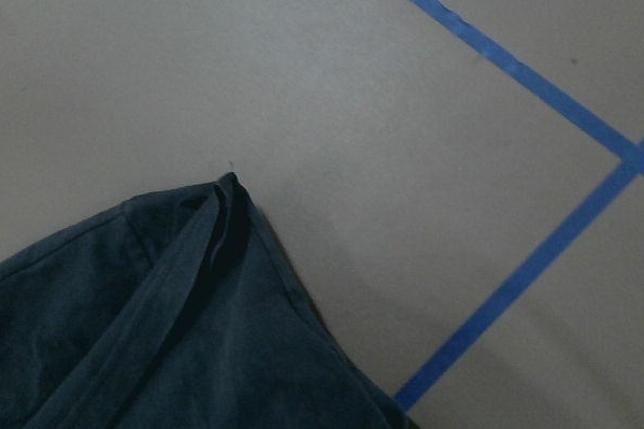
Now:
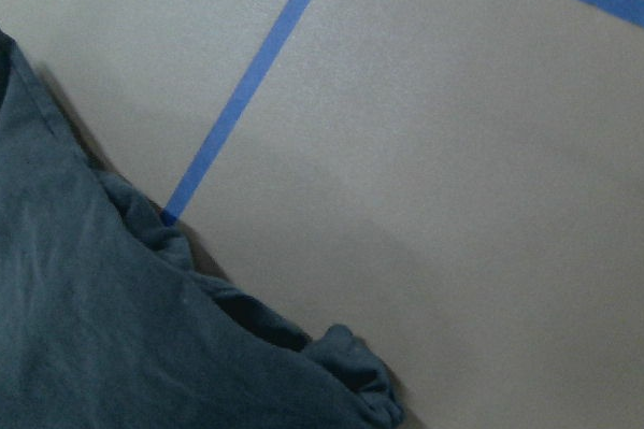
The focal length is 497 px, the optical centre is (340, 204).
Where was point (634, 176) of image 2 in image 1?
out of view
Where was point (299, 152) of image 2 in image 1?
[546, 383]
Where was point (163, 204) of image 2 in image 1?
[389, 394]
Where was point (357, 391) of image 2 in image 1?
out of view
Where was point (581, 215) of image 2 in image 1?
out of view
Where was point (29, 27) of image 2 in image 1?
[243, 164]
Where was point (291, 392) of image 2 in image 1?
out of view
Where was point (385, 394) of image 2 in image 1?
out of view
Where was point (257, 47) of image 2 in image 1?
[509, 266]
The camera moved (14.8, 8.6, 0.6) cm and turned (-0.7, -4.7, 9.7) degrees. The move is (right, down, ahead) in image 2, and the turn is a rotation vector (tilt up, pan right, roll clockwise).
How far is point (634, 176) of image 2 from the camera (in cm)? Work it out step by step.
Same point in image 1: out of view, so can't triangulate
Depth by eye ≈ 17.5 cm
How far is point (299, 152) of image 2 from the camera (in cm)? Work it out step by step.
Same point in image 1: (546, 383)
Lens distortion: small
With the camera's turn undone = (546, 383) rotated by (0.7, 4.7, -9.7) degrees = (623, 341)
Shift in x = 623 - 299 = 324 px
Pixels from centre = 623 - 340 = 283 px
Depth = (focal length × move right - pixels from centre × move ahead) / shift = (497 × 14.8 - 283 × 0.6) / 324 = (7355.6 - 169.8) / 324 = 7185.8 / 324 = 22.2 cm
